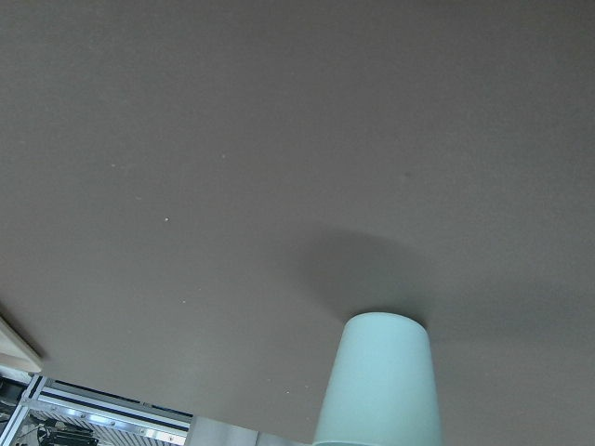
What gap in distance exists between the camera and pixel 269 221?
23.0 cm

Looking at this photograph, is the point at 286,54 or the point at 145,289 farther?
the point at 145,289

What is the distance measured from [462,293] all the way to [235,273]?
0.458 ft

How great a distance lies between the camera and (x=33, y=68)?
0.581ft

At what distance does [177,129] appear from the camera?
0.189 m

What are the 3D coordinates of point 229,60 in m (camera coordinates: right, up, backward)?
(-0.025, 0.060, -0.157)

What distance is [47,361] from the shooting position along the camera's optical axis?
57.1 cm

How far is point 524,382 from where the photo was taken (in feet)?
1.090

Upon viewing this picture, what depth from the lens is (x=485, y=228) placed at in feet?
0.661

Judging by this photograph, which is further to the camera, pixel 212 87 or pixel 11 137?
pixel 11 137

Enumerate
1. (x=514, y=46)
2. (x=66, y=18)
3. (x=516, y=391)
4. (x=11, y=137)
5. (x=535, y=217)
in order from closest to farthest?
(x=514, y=46), (x=66, y=18), (x=535, y=217), (x=11, y=137), (x=516, y=391)

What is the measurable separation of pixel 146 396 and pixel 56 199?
0.459 meters

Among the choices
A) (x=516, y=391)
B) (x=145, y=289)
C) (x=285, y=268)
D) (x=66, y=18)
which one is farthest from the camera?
(x=516, y=391)

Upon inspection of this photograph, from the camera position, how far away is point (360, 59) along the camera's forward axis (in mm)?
147

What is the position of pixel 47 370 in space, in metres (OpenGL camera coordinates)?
(-0.355, -0.206, -0.612)

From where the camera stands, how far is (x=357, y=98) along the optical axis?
0.522 ft

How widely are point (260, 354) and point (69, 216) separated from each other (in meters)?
0.208

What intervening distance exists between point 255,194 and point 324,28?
0.094 meters

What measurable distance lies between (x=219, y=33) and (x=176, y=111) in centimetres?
4.3

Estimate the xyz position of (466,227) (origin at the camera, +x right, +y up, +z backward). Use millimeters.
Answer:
(79, -1, -204)

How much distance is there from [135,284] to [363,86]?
243mm

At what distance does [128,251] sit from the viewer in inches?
11.24
